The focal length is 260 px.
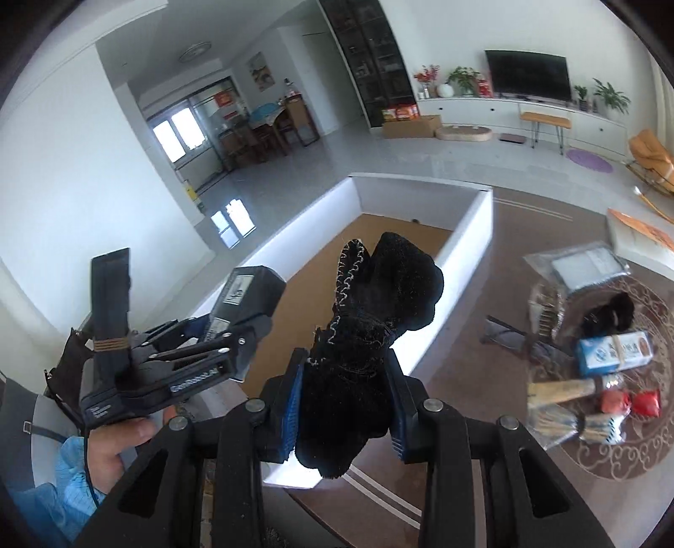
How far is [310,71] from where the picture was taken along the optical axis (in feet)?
10.61

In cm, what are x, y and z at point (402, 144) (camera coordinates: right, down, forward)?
(67.2, -158.3, 246.5)

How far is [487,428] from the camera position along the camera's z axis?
2.52 inches

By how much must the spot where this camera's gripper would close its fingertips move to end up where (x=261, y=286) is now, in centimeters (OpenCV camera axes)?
(-6.7, -3.9, 7.9)

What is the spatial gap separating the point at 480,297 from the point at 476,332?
0.06 m

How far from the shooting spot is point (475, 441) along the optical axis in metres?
0.06

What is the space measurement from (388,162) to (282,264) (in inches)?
85.56

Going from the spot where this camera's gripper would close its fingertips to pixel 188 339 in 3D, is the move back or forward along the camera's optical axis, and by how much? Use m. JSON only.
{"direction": "forward", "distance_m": 0.091}

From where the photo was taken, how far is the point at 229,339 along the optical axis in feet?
0.56

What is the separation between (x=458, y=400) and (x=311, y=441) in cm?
23.5

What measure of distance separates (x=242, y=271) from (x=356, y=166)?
2.55 m

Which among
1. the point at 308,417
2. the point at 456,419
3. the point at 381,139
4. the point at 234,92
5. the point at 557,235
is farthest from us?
the point at 234,92

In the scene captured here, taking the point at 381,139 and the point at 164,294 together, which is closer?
the point at 164,294

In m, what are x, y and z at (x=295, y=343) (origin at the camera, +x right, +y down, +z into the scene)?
(-0.073, 0.086, 0.404)

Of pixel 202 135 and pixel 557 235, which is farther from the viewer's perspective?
pixel 202 135

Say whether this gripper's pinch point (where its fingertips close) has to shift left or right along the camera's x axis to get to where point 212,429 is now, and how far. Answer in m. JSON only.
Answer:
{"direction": "left", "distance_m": 0.042}

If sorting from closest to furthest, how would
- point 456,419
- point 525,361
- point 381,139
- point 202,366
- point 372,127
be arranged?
point 456,419, point 202,366, point 525,361, point 381,139, point 372,127

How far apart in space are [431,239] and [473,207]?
13.3 cm

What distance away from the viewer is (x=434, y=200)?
1.410ft

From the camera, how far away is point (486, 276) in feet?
1.19

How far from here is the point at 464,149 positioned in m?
1.95

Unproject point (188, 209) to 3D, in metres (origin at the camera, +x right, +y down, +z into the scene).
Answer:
(-1.957, -1.030, 2.795)

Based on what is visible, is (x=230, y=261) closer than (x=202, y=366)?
No

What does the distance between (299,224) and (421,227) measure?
0.24 metres

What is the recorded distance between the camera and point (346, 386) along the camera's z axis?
0.10m

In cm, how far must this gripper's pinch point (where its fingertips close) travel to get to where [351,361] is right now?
1.9

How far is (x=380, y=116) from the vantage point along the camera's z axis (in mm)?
2877
